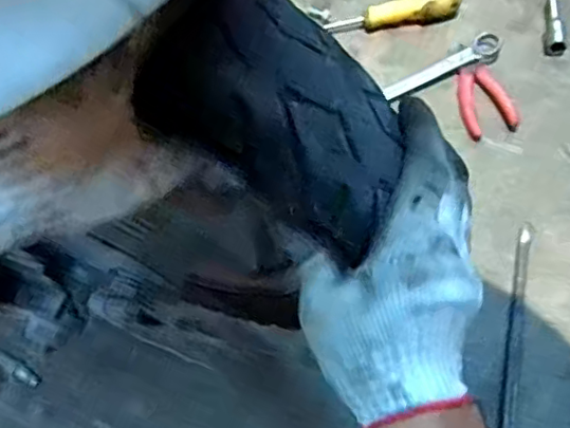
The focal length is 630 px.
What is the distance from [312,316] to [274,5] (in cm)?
13.8

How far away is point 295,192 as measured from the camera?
29.0 centimetres

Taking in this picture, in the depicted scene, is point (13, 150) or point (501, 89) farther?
point (501, 89)

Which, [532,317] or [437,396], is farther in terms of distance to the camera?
[532,317]

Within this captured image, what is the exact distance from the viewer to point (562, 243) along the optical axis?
64.0cm

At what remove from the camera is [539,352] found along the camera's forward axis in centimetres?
58.8

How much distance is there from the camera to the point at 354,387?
0.292 metres

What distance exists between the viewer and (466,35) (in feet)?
2.532

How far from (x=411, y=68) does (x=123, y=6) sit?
65.7cm

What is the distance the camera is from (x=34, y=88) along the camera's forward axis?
0.141m

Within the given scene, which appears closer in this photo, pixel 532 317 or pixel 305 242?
pixel 305 242

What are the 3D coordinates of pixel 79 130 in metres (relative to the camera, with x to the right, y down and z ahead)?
(-0.069, -0.028, 0.225)

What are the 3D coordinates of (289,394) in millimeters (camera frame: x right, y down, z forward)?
(4, 176, 597)

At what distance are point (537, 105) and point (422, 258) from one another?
1.664 ft

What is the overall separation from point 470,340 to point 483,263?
0.288 feet

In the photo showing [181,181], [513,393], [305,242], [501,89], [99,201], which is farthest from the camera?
[501,89]

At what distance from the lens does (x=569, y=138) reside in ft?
2.284

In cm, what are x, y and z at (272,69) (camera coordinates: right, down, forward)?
(-0.4, -5.6, 25.8)

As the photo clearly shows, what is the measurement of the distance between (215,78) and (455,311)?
158mm

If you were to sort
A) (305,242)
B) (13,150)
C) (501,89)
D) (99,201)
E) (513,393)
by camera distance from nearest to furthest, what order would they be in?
(13,150) < (99,201) < (305,242) < (513,393) < (501,89)

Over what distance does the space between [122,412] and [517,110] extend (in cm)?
53.1

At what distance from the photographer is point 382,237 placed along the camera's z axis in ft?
0.969

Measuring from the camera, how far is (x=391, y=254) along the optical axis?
0.289m
